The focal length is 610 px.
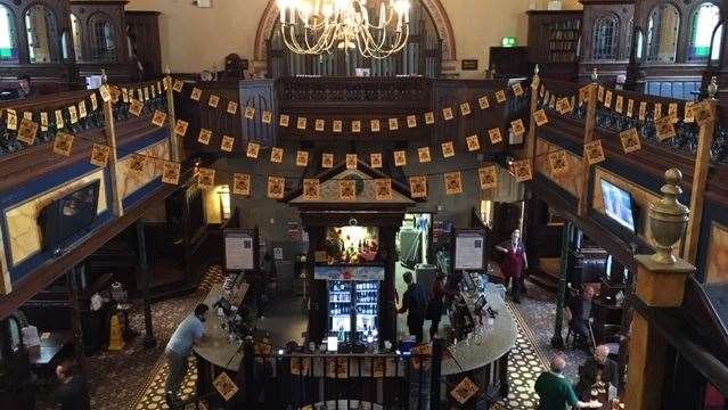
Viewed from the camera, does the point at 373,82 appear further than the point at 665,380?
Yes

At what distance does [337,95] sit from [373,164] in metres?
2.56

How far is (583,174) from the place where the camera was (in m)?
9.41

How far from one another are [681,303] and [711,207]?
4500 millimetres

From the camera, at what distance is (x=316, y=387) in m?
9.10

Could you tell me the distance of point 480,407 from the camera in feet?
29.3

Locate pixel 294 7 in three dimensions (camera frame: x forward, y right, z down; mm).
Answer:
(7938, -912, -2593)

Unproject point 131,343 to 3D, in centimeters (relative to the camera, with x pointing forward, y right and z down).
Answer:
(1150, -442, 263)

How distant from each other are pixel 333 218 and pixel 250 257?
8.66ft

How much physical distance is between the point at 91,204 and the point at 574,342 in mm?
8647

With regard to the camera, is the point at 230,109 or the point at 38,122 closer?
the point at 38,122

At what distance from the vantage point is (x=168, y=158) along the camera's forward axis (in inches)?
464

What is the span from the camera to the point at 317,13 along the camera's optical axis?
856 cm

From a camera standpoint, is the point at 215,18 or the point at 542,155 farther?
the point at 215,18

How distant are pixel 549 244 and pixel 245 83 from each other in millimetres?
8450

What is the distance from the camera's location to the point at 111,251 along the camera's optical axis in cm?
1412

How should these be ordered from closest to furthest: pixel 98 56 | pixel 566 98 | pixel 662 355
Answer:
1. pixel 662 355
2. pixel 566 98
3. pixel 98 56

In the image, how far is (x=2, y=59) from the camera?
1307 centimetres

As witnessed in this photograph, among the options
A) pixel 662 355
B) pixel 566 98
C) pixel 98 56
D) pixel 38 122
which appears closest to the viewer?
pixel 662 355

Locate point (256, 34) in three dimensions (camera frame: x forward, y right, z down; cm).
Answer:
(1594, -282, -449)

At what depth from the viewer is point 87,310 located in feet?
36.2

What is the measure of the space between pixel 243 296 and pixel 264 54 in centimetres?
721

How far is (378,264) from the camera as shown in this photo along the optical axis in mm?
10531
